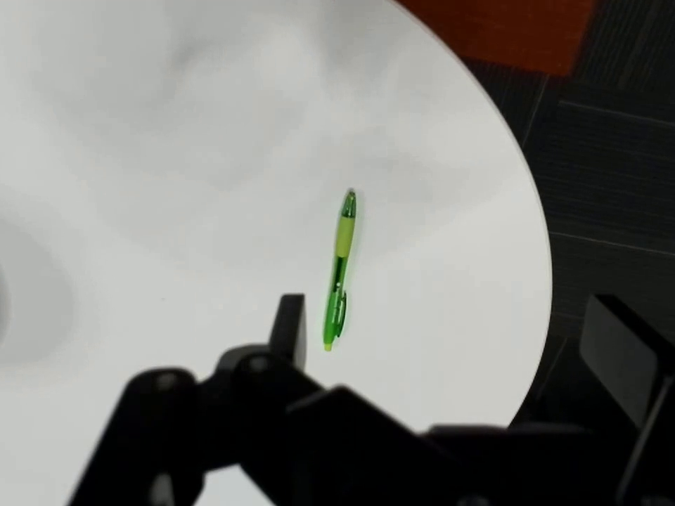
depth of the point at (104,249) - 15.1 inches
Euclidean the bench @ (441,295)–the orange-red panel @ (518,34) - 33.5 inches
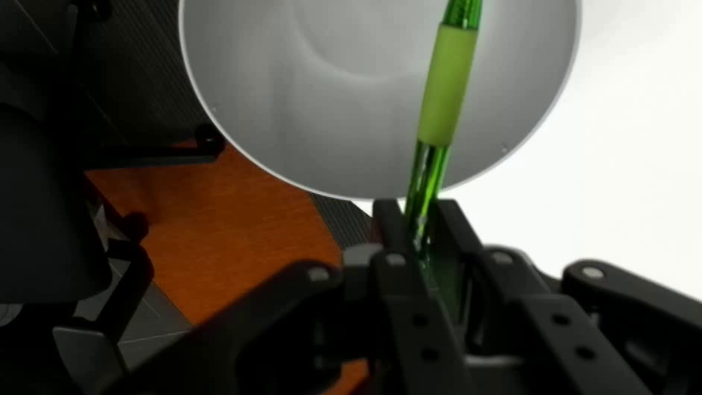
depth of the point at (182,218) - 54.4 inches
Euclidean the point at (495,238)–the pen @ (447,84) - 10.5 inches
